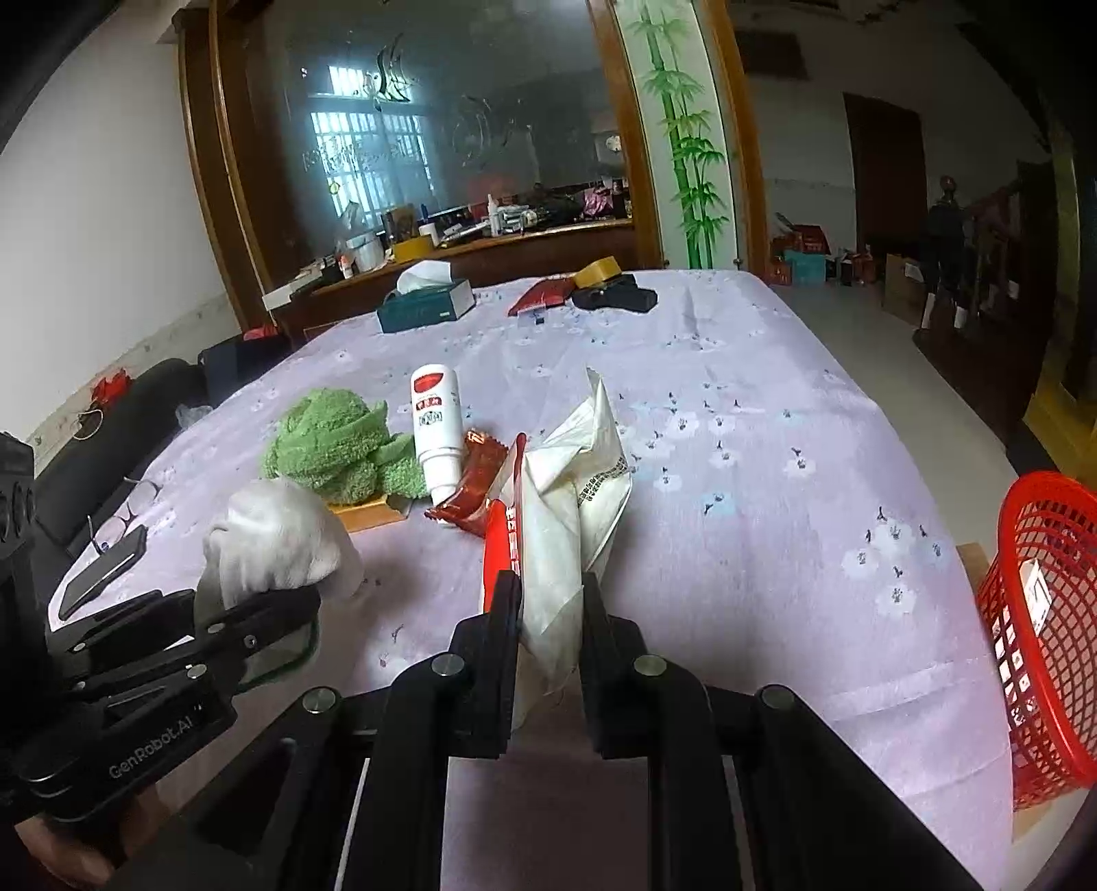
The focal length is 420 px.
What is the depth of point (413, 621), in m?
0.188
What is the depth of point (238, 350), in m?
1.069
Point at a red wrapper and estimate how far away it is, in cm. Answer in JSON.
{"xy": [474, 487], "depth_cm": 21.3}
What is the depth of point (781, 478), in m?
0.211
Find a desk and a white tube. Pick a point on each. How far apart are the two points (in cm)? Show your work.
Desk: pixel (755, 425), depth ≈ 25.6 cm
White tube: pixel (436, 429), depth ≈ 23.5 cm
Difference in the image plane ≈ 20.4 cm
Depth difference = 25.6 - 23.5 = 2.1 cm
Distance = √(difference in the image plane² + depth difference²) = √(20.4² + 2.1²) = 20.5 cm
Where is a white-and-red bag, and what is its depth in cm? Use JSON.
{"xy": [570, 521], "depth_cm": 11.8}
